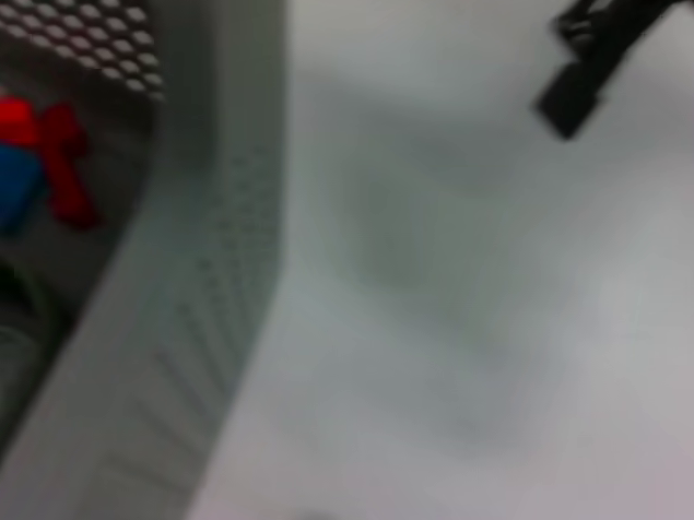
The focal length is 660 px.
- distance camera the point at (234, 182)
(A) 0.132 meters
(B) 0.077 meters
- A
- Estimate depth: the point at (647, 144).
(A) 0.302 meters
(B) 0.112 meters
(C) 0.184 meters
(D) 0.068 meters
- A
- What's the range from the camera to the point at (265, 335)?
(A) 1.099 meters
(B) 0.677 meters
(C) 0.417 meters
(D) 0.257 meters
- D
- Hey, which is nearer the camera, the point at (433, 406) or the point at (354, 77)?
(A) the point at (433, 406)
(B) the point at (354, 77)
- A
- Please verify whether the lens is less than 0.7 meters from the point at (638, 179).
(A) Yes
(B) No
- A
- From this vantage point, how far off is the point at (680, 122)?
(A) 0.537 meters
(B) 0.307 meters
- B
